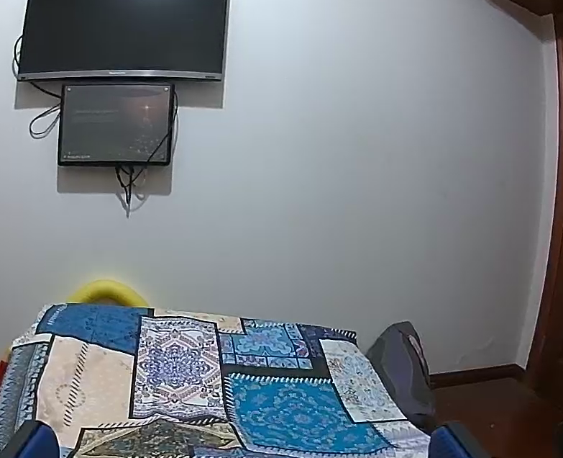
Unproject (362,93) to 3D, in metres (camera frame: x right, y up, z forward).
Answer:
(0.336, 0.562, 1.743)

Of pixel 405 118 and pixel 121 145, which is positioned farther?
pixel 405 118

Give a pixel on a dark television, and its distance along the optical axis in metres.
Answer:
(124, 23), 1.388 metres

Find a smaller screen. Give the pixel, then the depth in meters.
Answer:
(116,124), 1.420 meters

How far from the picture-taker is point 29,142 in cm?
140.2

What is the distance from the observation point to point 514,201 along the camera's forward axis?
2044 millimetres

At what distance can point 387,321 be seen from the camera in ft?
6.242

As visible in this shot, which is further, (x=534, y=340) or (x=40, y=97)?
(x=534, y=340)

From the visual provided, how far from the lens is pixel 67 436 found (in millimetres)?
556

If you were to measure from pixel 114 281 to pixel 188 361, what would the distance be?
83.5 cm

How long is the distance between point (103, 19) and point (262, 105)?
67.5 cm

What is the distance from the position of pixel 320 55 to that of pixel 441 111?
1.998 feet

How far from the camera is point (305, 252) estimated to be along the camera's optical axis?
1.748 m

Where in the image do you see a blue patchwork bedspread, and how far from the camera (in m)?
(285, 405), 0.775 m

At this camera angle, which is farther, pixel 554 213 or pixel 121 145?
pixel 554 213

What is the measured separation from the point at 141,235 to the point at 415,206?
3.742 feet

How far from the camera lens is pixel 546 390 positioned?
6.321 feet

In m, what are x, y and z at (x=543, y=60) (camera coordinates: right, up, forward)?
(1.470, 0.994, 2.042)

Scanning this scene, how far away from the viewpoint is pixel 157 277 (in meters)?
1.594

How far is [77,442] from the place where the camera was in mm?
538
